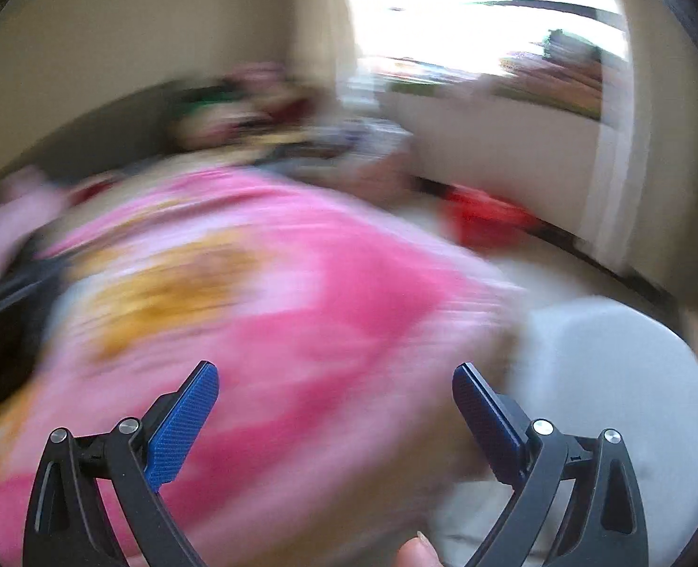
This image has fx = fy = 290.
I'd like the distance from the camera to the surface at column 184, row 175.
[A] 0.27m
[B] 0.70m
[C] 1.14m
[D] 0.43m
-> B
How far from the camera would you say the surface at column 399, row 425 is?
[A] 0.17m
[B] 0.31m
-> A
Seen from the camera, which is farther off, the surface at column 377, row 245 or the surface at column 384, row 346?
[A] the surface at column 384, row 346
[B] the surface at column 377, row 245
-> B
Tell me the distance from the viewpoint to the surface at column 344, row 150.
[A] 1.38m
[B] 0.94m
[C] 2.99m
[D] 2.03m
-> A
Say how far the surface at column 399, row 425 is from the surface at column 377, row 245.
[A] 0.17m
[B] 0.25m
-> A
